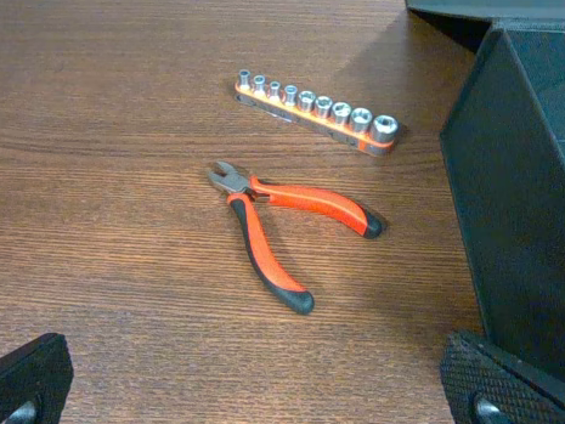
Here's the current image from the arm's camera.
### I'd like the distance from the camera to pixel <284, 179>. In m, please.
Approximately 0.255 m.

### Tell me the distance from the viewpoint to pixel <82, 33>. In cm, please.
34.1 cm.

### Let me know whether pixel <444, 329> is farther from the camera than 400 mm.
Nope

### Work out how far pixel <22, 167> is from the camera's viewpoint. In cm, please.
Maybe 25.5 cm.

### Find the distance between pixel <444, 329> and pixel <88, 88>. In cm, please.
I'd say 29.8 cm.

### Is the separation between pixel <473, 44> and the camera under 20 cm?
Nope

